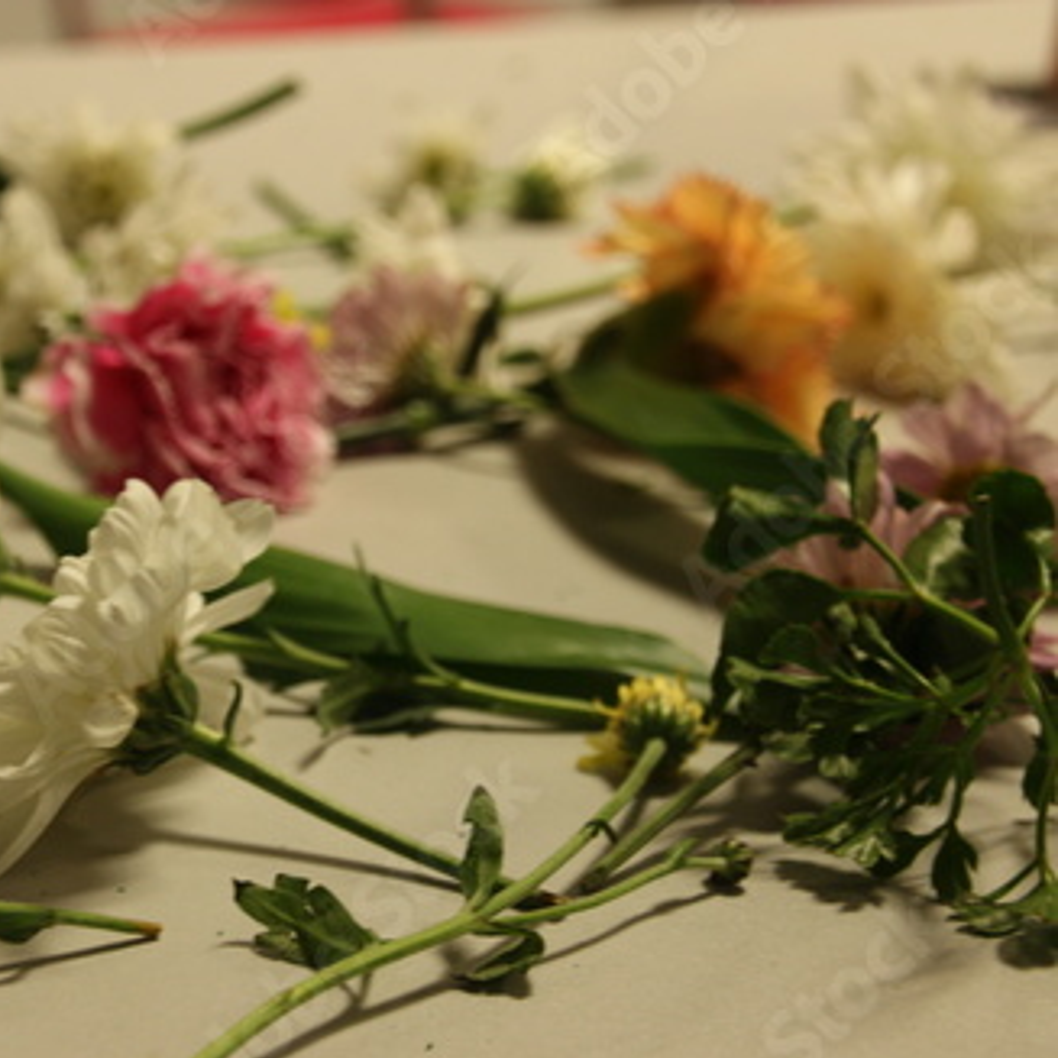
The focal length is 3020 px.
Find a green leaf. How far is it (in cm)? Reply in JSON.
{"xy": [363, 632], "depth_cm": 55.0}
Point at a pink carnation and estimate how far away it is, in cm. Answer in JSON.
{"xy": [192, 393], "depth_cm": 62.3}
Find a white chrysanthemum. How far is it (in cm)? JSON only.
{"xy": [88, 674], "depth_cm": 47.4}
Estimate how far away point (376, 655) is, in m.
0.545
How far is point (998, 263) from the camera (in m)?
0.751
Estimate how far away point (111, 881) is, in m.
0.493
